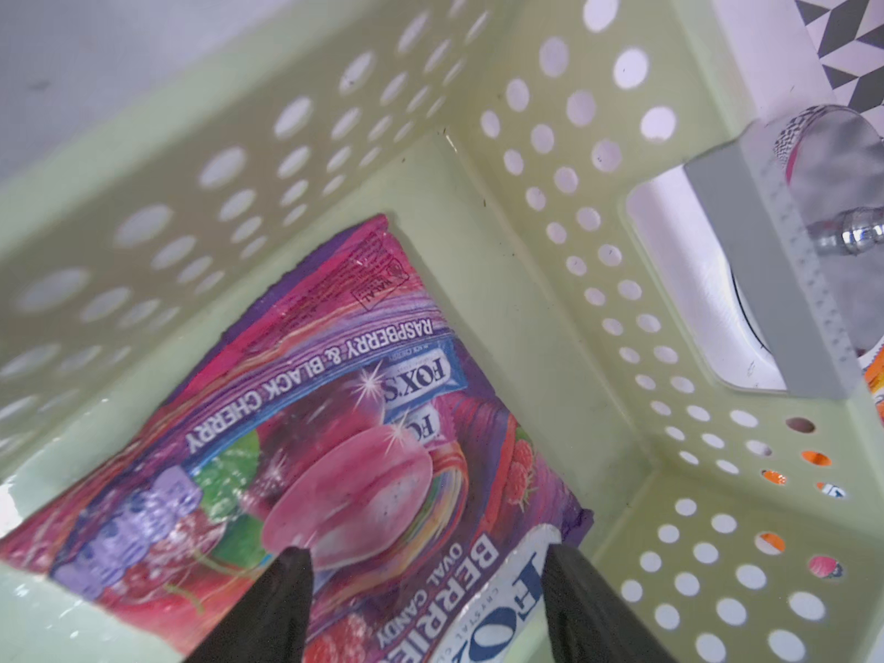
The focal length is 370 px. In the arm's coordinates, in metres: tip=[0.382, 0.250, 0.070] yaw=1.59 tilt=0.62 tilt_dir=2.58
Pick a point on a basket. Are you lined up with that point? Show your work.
Basket: at (251, 173)
Where the gripper would land, going straight down: (387, 512)
Offset right in the image ≈ -0.043 m
Offset up in the image ≈ 0.084 m
Image right, in the arm's axes = (cos(yaw), sin(yaw)) = (cos(1.59), sin(1.59)) = (-0.019, 1.000)
Image up, in the arm's axes = (-sin(yaw), cos(yaw)) = (-1.000, -0.019)
Move = offset right × image right + offset up × image up = -0.043 × (-0.019, 1.000) + 0.084 × (-1.000, -0.019) = (-0.083, -0.045) m
New position = tip + move = (0.382, 0.250) + (-0.083, -0.045) = (0.299, 0.205) m
Length of the move = √((-0.083)² + (-0.045)²) = 0.094 m
Lined up (within 0.02 m)? 0.094 ≥ 0.02, so no
